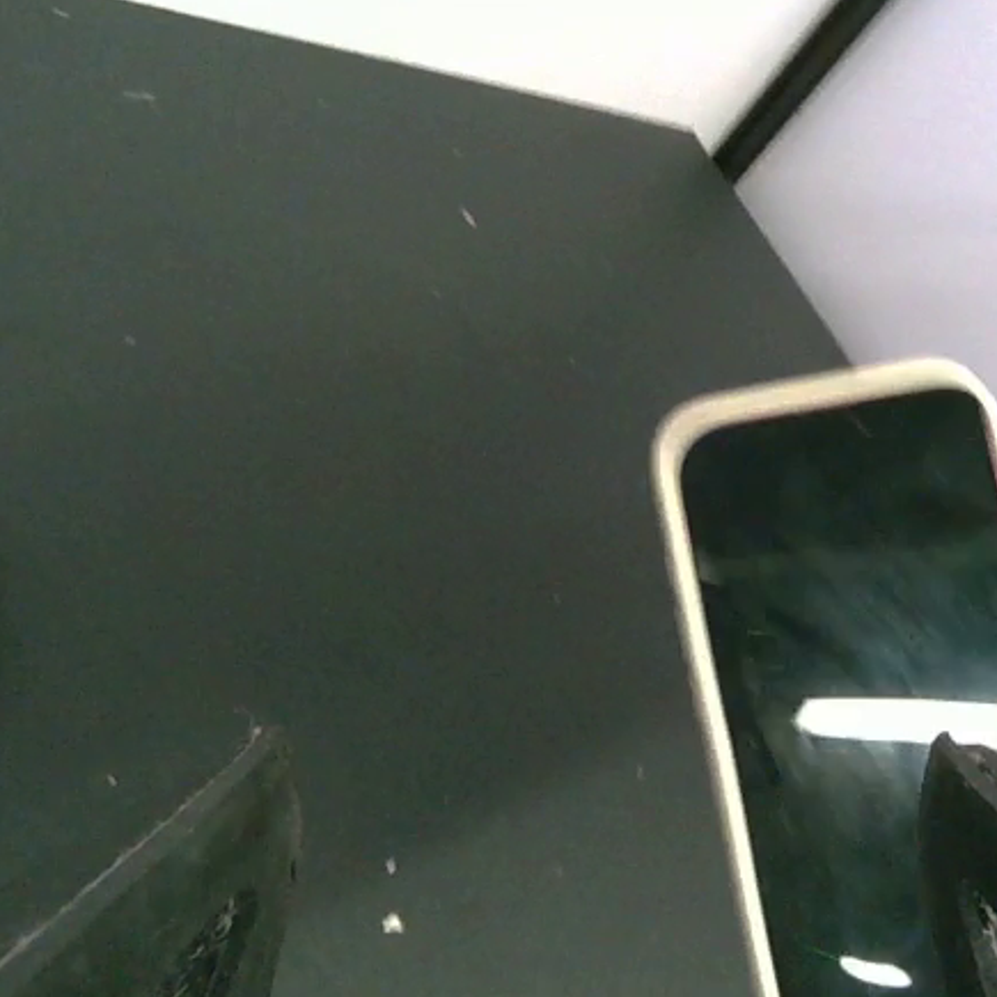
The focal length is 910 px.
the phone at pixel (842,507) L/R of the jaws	Right.
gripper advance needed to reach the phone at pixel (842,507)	0.094 metres.
